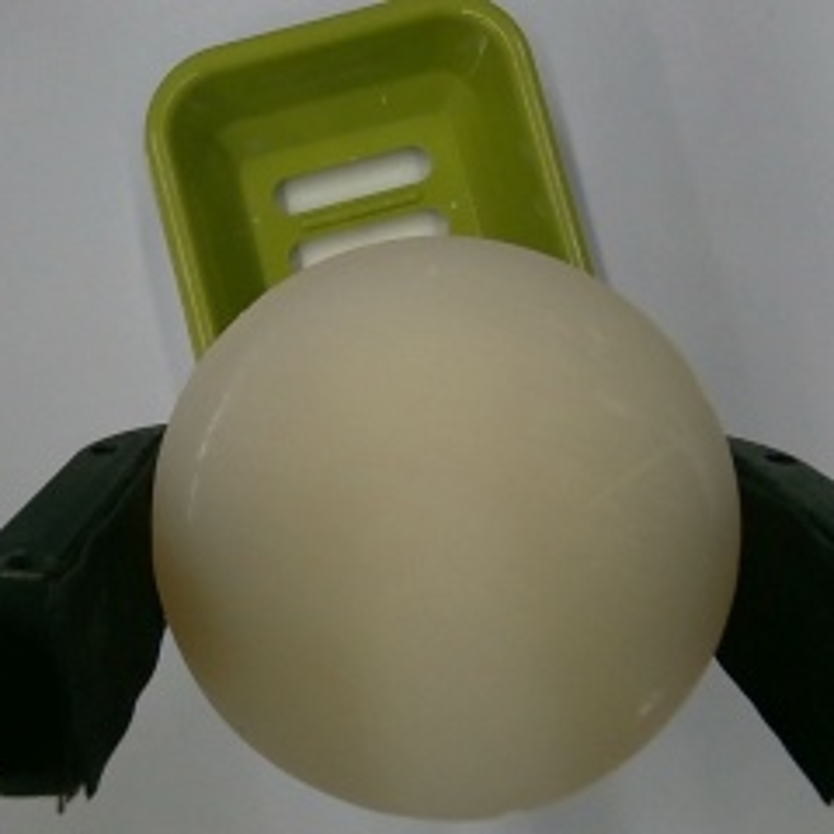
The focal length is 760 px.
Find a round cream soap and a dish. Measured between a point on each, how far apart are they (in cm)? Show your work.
Round cream soap: at (450, 522), depth ≈ 7.4 cm
Dish: at (366, 147), depth ≈ 20.1 cm
Difference across the image ≈ 8.2 cm
Depth difference = 20.1 - 7.4 = 12.7 cm
Total distance = sqrt(difference across the image^2 + depth difference^2) = sqrt(8.2^2 + 12.7^2) = 15.1 cm
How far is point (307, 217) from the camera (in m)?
0.20
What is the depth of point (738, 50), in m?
0.21
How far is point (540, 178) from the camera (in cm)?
17.4
